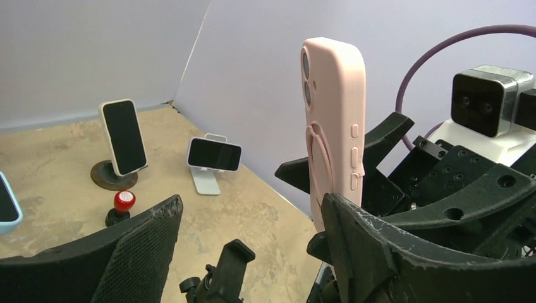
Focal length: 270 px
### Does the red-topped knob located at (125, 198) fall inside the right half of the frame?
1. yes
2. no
2

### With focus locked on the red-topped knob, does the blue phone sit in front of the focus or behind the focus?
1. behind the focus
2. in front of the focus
2

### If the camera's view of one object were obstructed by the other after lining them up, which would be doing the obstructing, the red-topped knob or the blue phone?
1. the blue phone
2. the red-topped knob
1

